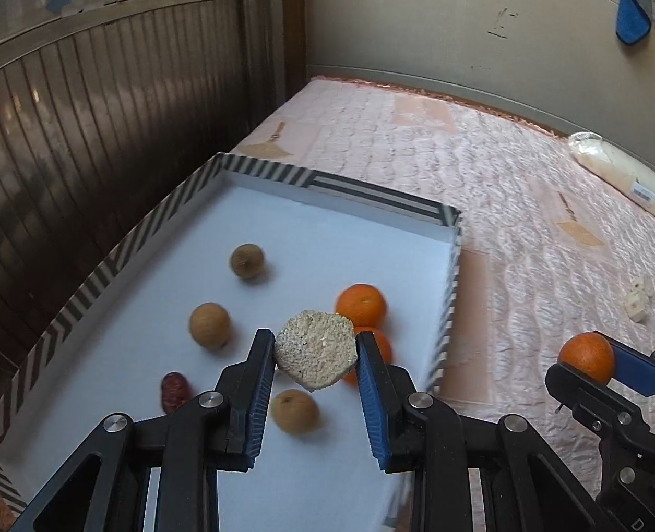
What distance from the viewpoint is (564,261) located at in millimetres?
256

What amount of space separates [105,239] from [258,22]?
0.515 metres

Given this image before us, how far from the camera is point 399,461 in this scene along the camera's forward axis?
2.58 inches

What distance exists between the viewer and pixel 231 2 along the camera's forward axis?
1.336 feet

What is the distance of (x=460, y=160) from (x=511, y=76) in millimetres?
497

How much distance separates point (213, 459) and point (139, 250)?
0.655 feet

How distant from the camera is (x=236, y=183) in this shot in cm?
29.3

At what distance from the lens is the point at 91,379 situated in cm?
16.1

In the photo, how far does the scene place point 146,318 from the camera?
19.6 cm

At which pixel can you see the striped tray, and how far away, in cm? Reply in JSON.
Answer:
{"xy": [369, 195], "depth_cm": 25.6}

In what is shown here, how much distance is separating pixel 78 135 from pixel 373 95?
1.527 ft

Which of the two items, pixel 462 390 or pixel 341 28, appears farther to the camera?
pixel 341 28

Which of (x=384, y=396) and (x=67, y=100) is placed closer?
(x=384, y=396)

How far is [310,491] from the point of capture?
135 millimetres

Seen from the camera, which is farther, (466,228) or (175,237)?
(466,228)

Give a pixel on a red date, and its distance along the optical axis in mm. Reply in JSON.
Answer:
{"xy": [174, 389], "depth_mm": 150}

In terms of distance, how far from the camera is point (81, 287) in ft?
0.549

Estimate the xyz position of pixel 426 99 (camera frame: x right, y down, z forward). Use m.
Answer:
(0.183, -0.303, 0.512)

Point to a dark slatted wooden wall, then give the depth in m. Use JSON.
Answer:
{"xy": [56, 133], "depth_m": 0.208}

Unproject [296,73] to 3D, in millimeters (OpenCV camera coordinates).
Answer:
(-72, -472, 684)
